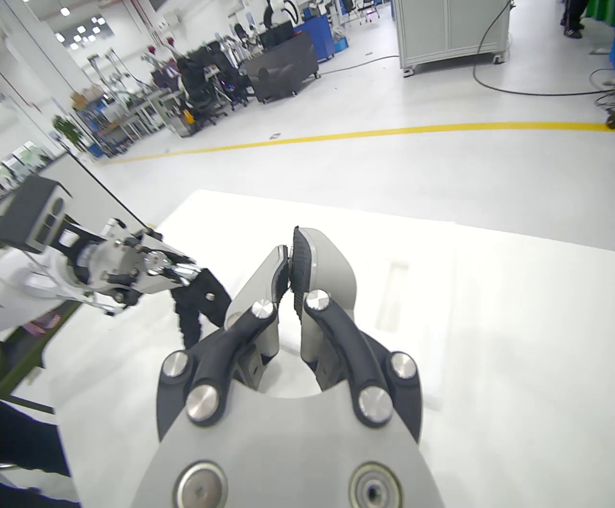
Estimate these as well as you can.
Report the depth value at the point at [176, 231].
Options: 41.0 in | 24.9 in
24.9 in
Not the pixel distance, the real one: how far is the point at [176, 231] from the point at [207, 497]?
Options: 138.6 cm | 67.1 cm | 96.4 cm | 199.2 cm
67.1 cm
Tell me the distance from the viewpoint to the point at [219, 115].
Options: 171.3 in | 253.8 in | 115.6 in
171.3 in
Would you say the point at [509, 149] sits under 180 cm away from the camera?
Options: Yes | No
Yes
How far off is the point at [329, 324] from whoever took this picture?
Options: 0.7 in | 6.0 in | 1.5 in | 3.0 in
3.0 in
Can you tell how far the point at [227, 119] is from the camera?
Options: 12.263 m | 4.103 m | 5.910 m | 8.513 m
4.103 m
